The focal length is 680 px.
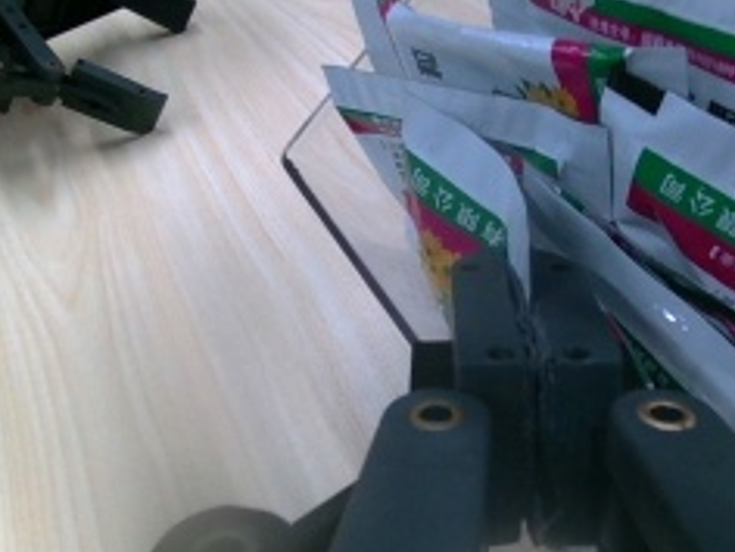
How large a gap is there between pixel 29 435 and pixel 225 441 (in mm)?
72

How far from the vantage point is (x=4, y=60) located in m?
0.302

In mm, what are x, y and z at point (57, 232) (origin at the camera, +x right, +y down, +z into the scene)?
(-133, -19, 311)

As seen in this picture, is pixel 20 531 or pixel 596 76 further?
pixel 20 531

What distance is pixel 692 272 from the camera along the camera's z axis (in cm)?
10.3

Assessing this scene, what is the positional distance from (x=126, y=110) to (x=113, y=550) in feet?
0.671

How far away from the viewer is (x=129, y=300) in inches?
10.58

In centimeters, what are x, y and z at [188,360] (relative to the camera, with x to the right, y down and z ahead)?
(-6.0, 2.9, 24.1)

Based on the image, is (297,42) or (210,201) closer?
(210,201)

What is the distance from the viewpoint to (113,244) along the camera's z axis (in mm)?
295

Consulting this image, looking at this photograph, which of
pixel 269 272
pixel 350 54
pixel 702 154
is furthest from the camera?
pixel 350 54

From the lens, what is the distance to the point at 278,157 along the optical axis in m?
0.307

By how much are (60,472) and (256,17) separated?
0.904 feet

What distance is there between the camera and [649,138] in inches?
3.86

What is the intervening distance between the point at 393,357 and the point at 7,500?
127 millimetres

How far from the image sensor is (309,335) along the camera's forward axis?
0.764ft

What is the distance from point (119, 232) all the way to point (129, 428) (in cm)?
10.1

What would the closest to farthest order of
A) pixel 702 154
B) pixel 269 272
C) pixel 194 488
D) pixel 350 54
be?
pixel 702 154 → pixel 194 488 → pixel 269 272 → pixel 350 54

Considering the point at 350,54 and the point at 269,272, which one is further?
the point at 350,54

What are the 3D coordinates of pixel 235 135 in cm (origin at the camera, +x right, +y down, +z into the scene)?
(-6.1, -6.6, 32.6)

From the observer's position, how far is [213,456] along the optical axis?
0.696 ft

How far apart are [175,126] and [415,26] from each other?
237 millimetres

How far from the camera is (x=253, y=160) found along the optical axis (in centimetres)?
30.9
